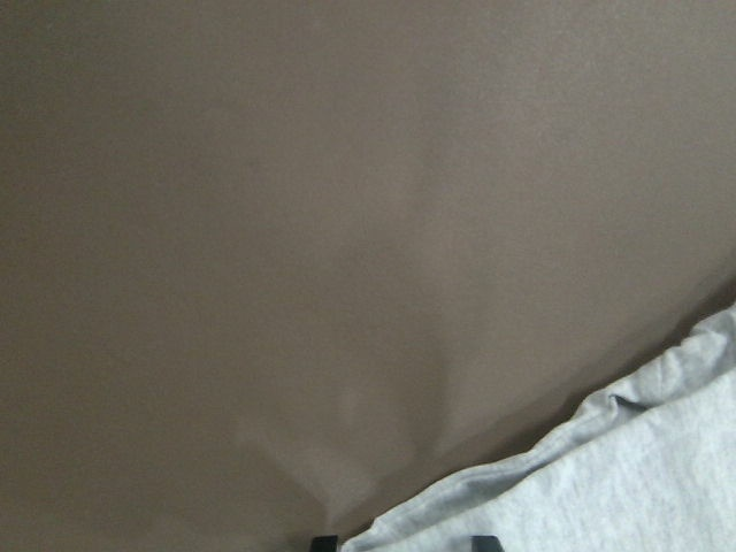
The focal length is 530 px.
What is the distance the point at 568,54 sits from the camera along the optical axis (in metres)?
0.162

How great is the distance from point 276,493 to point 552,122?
137mm

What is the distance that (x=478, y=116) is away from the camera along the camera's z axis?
0.156 meters

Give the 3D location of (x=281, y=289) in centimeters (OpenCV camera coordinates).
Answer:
(-2.4, 0.3, 14.6)

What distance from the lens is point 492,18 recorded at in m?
0.154

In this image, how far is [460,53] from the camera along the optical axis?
0.153m

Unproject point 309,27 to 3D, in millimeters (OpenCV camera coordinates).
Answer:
(-15, -67, 141)

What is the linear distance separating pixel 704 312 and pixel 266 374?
152mm

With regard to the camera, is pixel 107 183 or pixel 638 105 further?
pixel 638 105

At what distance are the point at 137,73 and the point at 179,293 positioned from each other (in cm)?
5.6

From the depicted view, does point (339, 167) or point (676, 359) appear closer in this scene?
point (339, 167)

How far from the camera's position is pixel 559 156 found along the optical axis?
0.165 m

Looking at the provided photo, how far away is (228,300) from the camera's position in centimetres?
14.3

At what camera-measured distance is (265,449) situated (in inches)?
5.90

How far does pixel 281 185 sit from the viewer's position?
0.143 metres

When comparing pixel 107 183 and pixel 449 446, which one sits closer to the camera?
pixel 107 183

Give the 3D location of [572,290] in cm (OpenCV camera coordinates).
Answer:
(6.5, 0.4, 17.1)

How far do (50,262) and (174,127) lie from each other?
45 mm

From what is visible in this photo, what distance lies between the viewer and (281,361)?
14.9 centimetres

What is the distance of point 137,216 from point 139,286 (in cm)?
1.8

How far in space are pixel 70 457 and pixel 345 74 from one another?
0.123 m
